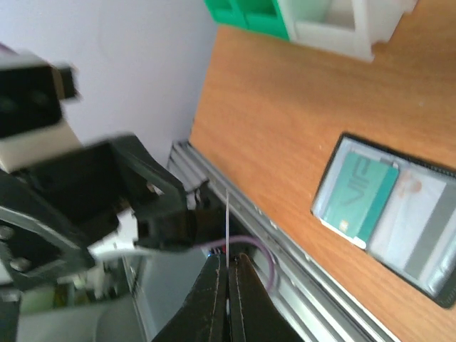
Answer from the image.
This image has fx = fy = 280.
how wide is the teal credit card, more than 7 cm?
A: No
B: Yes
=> A
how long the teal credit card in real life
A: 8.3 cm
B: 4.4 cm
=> A
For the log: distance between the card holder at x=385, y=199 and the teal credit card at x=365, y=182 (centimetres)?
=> 2.5 cm.
